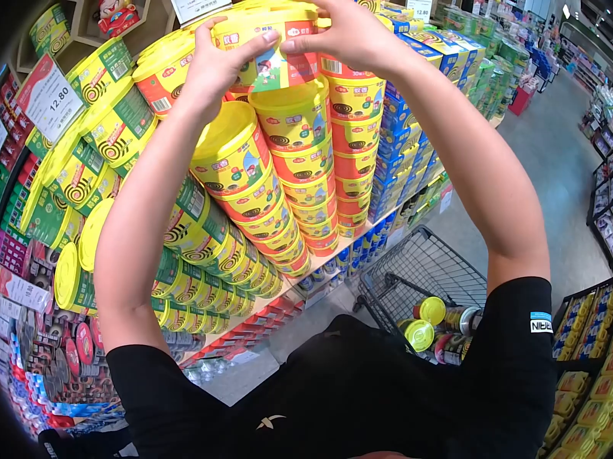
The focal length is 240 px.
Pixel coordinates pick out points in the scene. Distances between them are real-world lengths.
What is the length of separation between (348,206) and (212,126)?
515mm

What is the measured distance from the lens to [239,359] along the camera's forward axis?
1.132 m

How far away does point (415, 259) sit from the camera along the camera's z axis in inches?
41.26

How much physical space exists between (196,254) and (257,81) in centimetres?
33.9

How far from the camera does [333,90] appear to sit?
0.375m

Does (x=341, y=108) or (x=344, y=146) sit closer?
(x=341, y=108)

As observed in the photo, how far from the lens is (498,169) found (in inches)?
6.18

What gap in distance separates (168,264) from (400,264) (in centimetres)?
101.5

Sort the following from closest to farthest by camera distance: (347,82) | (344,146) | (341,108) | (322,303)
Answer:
(347,82) → (341,108) → (344,146) → (322,303)

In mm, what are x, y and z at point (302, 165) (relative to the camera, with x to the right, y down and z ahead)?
(-8, -123, 444)

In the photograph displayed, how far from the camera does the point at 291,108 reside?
32.9 cm

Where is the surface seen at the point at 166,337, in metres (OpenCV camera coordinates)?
(-0.460, 0.346, 0.602)

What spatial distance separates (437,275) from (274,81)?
1064mm

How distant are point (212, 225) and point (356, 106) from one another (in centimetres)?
35.2

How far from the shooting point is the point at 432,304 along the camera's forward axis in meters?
0.928

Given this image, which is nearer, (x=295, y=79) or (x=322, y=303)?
(x=295, y=79)

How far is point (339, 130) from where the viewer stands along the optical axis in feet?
1.494

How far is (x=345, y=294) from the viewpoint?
1528mm

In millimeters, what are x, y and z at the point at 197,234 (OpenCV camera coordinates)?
(-195, 9, 391)

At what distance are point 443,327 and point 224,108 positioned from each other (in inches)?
46.45

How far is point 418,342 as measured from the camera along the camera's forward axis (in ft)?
2.594

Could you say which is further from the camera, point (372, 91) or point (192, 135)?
point (372, 91)

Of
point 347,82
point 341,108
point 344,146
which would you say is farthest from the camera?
point 344,146
